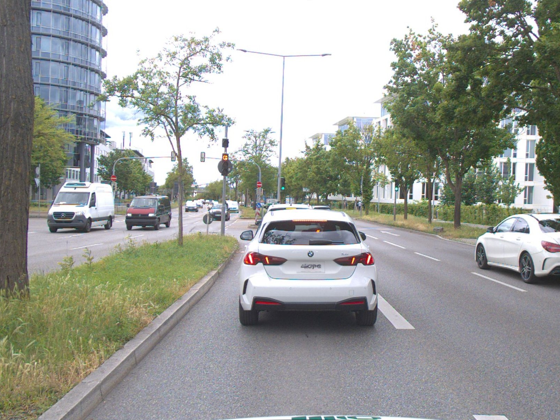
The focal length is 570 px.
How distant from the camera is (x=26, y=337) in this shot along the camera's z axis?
5.35 metres

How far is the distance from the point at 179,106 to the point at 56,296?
8.43m

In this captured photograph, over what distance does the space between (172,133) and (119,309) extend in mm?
10687

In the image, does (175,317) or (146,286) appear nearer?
(175,317)

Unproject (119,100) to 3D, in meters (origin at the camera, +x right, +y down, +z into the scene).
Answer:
(-4.68, -3.03, 16.75)

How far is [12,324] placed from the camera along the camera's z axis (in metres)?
5.45

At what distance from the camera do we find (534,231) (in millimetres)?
11687

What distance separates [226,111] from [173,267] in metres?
6.24

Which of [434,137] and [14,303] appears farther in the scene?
[434,137]

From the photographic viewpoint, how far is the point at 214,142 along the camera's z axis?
50.9 feet

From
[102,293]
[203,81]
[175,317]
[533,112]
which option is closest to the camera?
[175,317]

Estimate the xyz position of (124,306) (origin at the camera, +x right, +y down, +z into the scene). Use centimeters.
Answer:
(-162, 96, 600)

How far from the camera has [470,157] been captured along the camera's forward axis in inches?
1254

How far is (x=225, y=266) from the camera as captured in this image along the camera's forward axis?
1376cm

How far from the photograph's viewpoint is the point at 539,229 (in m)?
11.4

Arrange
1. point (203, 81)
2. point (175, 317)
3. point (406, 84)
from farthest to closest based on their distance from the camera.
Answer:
point (406, 84) → point (203, 81) → point (175, 317)

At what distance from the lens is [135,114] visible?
1474cm

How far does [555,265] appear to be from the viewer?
1067cm

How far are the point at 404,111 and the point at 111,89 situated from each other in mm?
21264

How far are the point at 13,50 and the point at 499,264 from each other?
36.8 feet

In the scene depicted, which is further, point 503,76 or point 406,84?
point 406,84

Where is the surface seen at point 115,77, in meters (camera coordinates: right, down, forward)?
(-4.73, -3.62, 16.46)

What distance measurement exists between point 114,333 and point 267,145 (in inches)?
2858
